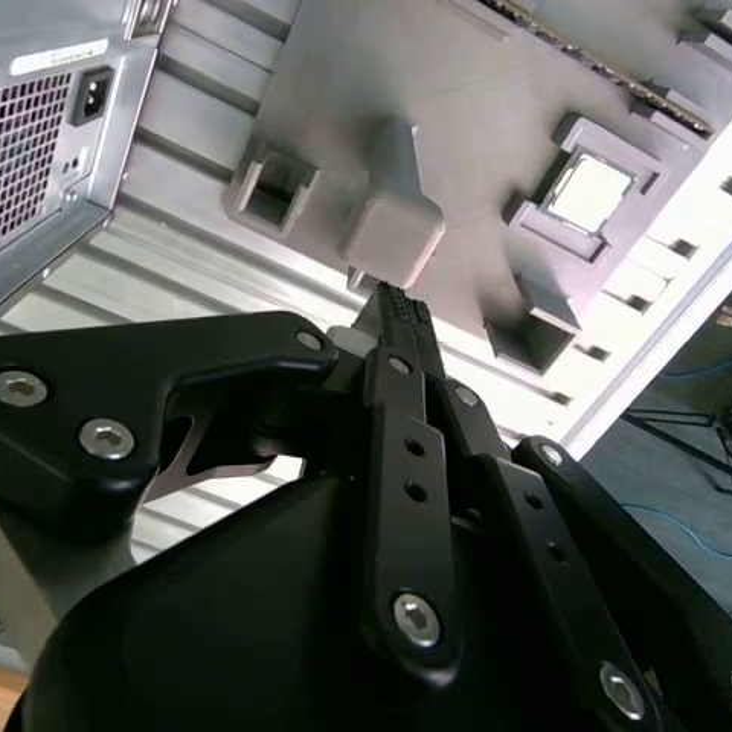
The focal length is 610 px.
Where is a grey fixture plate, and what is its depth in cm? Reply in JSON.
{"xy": [484, 90], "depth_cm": 30.3}
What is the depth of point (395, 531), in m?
0.075
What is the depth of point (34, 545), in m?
0.070
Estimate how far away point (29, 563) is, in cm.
6.8
